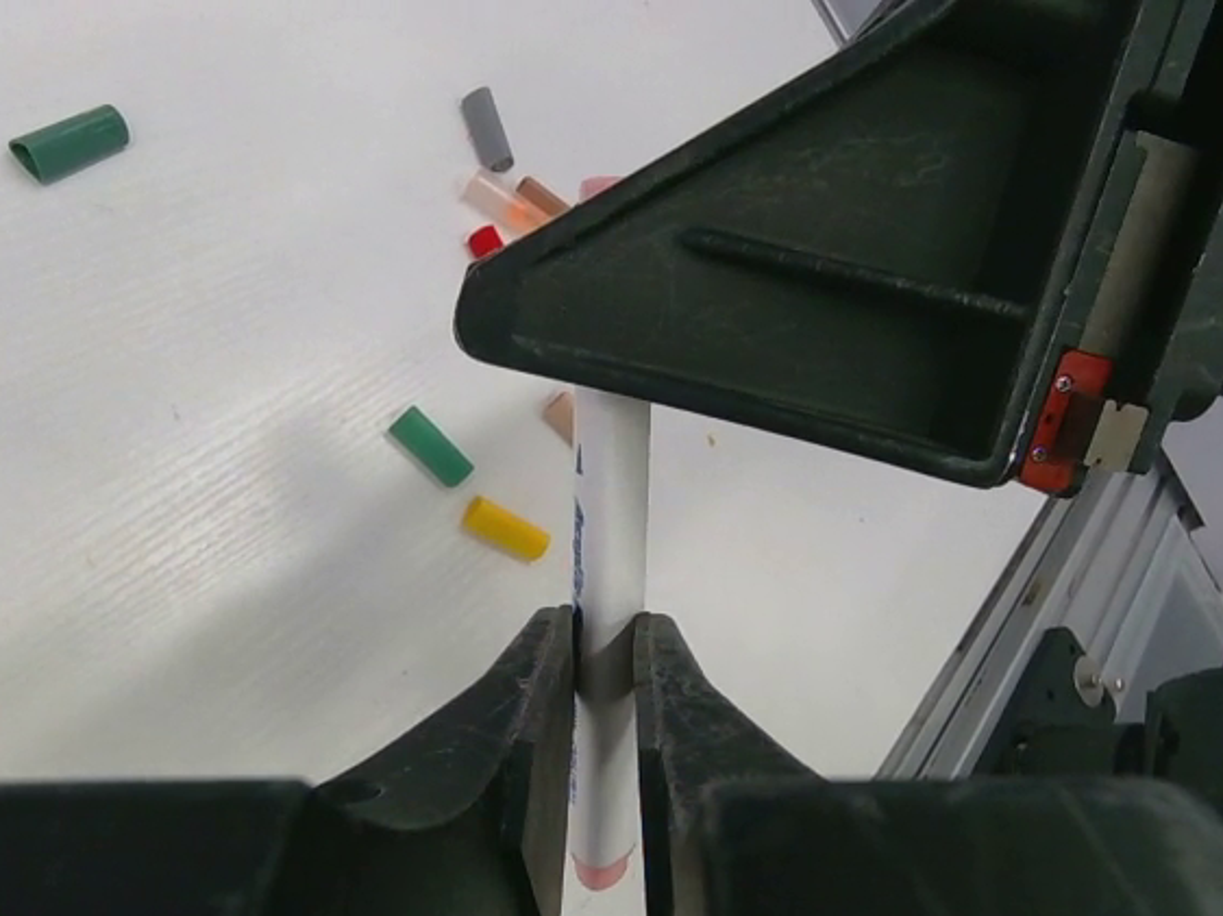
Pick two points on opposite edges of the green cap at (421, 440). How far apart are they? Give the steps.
Physical size ≈ 3.1 cm
Opposite edges: (398, 417), (463, 481)
Apparent size = √((463 - 398)² + (481 - 417)²) = 91 px
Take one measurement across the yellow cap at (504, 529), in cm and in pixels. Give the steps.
Physical size ≈ 3.3 cm
Opposite edges: (466, 510), (546, 550)
Apparent size = √((546 - 466)² + (550 - 510)²) = 89 px
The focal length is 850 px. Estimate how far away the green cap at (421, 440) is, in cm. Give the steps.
Distance from the camera = focal length · physical size / apparent size = 850 · 3.1 / 91 = 29.0 cm
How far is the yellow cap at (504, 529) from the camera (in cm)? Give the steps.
Distance from the camera = focal length · physical size / apparent size = 850 · 3.3 / 89 = 31.5 cm
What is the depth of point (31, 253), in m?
0.243
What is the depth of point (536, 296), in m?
0.123
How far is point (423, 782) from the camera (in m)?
0.076
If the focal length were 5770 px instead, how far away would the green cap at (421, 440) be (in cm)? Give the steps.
Distance from the camera = focal length · physical size / apparent size = 5770 · 3.1 / 91 = 196.6 cm
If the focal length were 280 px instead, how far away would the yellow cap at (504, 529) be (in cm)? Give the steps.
Distance from the camera = focal length · physical size / apparent size = 280 · 3.3 / 89 = 10.4 cm
